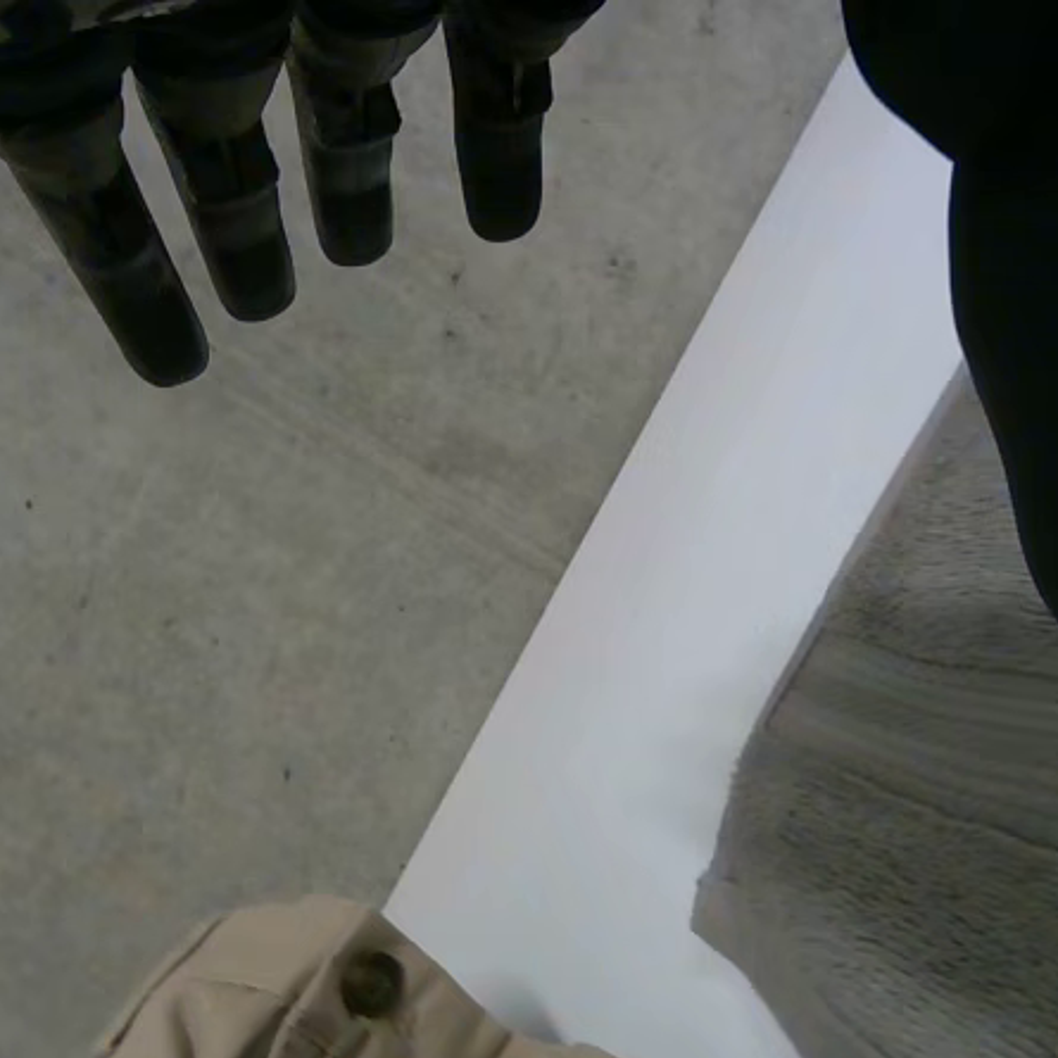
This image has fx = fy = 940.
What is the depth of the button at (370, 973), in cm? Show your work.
Actual size ≈ 1.9 cm
Edges: (370, 949), (370, 1018)
Apparent size = 1018 - 949 = 69 px
Depth = focal length · actual size / apparent size = 940 · 1.9 / 69 = 25.9 cm
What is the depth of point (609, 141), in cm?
67.4
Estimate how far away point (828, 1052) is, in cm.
21.3
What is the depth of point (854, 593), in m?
0.307
